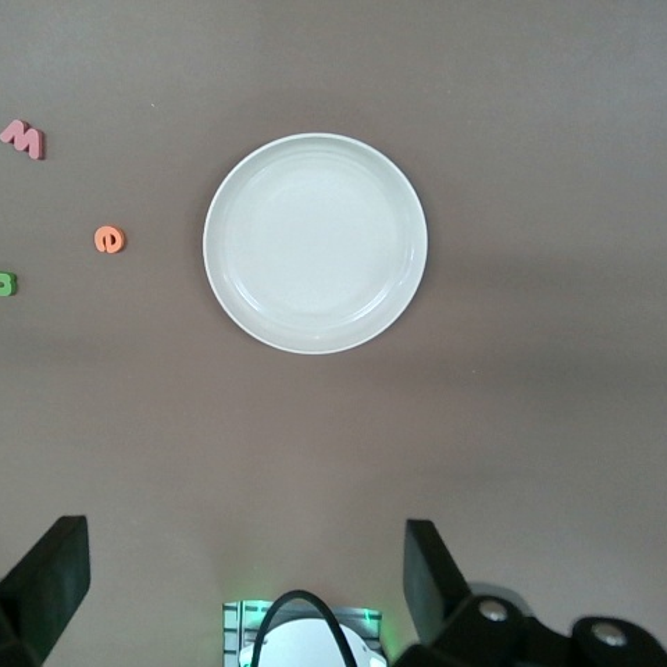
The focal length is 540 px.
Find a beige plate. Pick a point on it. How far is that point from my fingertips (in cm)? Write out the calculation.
Where the fingertips would meet: pixel (251, 531), depth: about 16.4 cm
Beige plate: pixel (316, 243), depth: about 49.6 cm
Forward = object depth - fingertip depth = 49.6 - 16.4 = 33.2 cm
Right of the fingertips: about 3.8 cm
Down from the fingertips: about -14.4 cm
Straight-line distance = sqrt(forward^2 + right^2 + down^2) = sqrt(33.2^2 + 3.8^2 + (-14.4)^2) = 36.4 cm
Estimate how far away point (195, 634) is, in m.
0.69
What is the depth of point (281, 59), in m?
0.45
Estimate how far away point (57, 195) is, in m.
0.49
